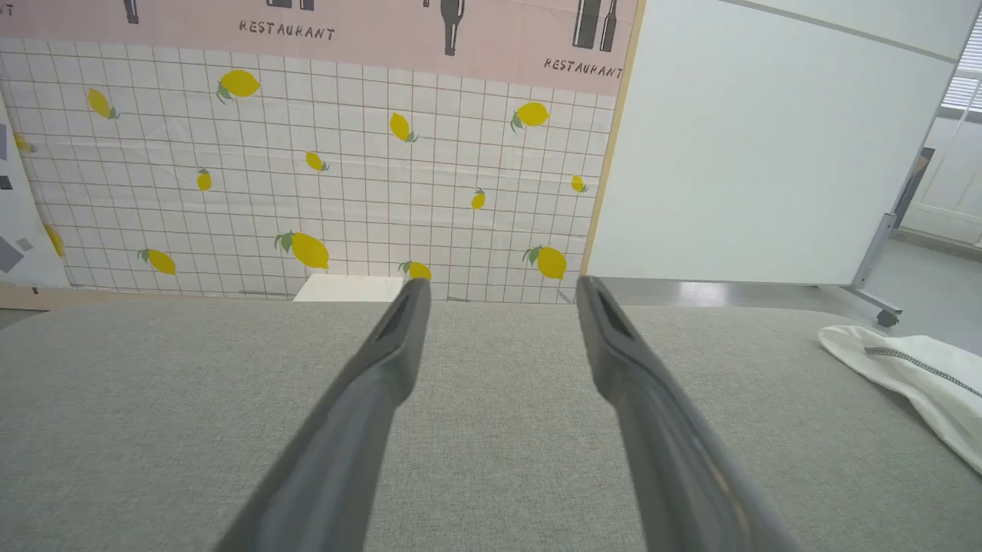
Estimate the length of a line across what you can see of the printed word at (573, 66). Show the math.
Real size ≈ 16.9 cm
Opposite edges: (545, 62), (621, 73)
Size in the image = √((621 - 545)² + (73 - 62)²) = 77 px
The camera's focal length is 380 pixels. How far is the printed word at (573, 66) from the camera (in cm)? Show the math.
Depth = focal length · real size / size in the image = 380 · 16.9 / 77 = 83.4 cm
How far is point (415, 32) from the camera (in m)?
0.730
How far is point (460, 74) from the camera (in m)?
0.771
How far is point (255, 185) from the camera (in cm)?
81.5
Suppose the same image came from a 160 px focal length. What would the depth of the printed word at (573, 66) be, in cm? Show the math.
Depth = focal length · real size / size in the image = 160 · 16.9 / 77 = 35.1 cm
